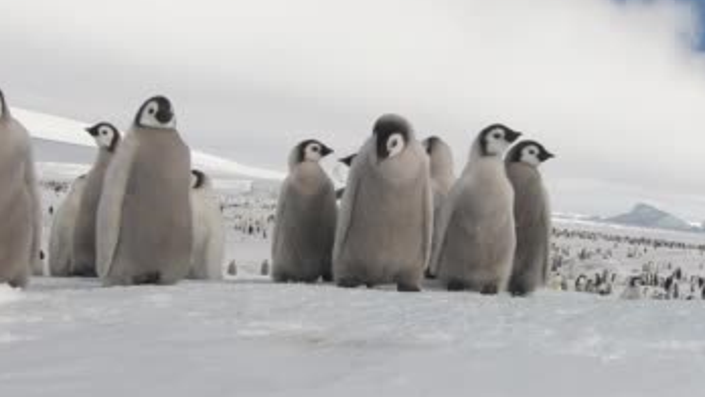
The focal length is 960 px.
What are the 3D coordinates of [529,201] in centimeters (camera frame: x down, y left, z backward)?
(3, -160, -867)

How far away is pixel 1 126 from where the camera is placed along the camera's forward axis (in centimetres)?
639

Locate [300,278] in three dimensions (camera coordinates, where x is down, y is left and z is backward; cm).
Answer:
(73, 47, -887)

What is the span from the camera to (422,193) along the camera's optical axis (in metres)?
7.89

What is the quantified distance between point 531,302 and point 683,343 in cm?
192

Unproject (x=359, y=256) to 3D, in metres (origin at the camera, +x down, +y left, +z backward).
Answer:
(0.47, -0.06, -7.86)

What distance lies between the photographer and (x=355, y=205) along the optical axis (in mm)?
7844

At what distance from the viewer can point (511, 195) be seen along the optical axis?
7.81 m

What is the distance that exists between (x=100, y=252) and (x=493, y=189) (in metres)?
3.09

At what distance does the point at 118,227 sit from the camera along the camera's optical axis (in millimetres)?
7233

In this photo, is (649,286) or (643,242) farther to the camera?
(643,242)

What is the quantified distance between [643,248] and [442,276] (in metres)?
43.2

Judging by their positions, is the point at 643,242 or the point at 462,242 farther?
the point at 643,242

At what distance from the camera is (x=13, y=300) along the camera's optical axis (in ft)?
18.9

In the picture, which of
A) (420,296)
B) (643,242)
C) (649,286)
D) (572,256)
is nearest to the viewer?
(420,296)

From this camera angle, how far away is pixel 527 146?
8.88m

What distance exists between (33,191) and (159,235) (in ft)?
3.24

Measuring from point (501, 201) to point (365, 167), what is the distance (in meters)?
1.13

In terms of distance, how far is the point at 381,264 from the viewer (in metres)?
7.81

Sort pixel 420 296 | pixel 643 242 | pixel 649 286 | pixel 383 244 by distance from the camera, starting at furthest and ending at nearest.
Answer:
pixel 643 242
pixel 649 286
pixel 383 244
pixel 420 296

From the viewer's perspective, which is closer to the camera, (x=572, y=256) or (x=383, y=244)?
(x=383, y=244)

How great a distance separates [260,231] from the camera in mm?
35341

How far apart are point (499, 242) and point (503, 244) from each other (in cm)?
4
